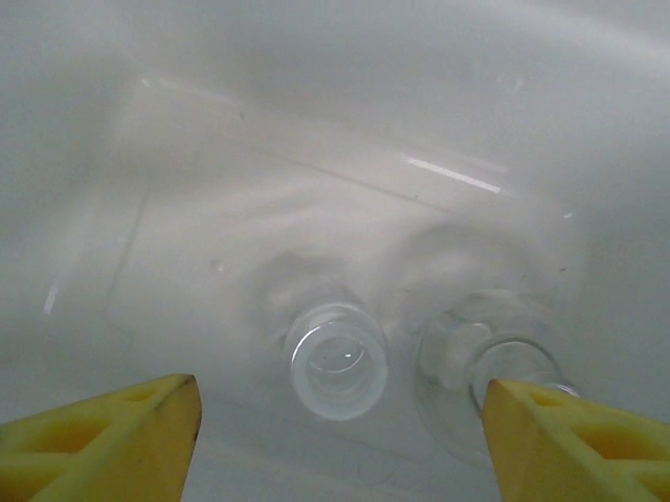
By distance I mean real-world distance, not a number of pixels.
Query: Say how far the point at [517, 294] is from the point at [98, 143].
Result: 24.7cm
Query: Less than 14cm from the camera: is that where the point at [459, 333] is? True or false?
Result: False
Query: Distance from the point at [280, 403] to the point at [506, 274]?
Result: 14.5cm
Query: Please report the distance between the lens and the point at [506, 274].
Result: 23.1cm
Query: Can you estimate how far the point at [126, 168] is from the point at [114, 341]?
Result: 9.5cm
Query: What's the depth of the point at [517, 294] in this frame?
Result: 23.1cm
